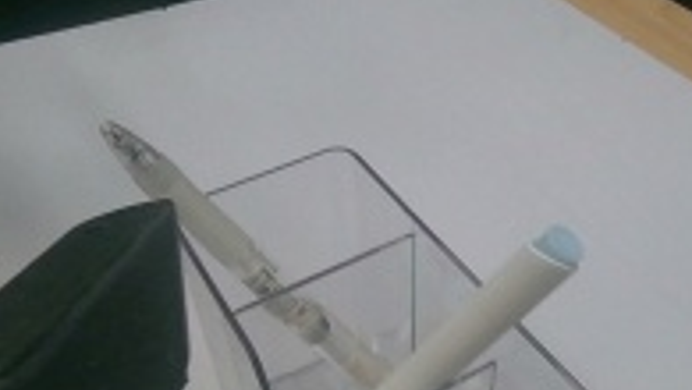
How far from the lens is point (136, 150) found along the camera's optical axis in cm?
21.0

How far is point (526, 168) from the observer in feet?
1.306

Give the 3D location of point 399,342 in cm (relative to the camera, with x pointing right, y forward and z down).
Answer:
(1.8, 24.7, 4.7)

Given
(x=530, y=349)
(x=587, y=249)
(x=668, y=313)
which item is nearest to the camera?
(x=530, y=349)

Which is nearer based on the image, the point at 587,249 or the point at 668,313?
the point at 668,313

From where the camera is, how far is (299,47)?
49.7cm

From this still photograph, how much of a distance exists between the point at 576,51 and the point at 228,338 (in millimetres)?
357

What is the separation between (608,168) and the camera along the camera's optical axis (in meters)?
0.395

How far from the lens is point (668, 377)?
296 millimetres

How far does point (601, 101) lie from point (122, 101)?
0.914ft

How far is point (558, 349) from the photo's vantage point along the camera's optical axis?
0.309 metres

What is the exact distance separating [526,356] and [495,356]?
16mm

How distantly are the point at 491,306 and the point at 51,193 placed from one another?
0.921 ft

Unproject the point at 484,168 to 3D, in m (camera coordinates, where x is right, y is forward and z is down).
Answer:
(0.073, 0.399, -0.014)

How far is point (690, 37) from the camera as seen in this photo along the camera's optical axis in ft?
1.743

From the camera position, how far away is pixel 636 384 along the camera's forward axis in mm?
294

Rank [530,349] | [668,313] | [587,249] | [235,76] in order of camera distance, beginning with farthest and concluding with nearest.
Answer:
[235,76] → [587,249] → [668,313] → [530,349]

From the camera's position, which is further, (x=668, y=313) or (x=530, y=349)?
(x=668, y=313)

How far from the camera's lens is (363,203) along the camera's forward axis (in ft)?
0.800

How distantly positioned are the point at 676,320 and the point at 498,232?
0.089 metres

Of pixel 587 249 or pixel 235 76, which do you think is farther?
pixel 235 76

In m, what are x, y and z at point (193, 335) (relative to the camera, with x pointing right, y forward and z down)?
(-0.062, 0.323, 0.058)
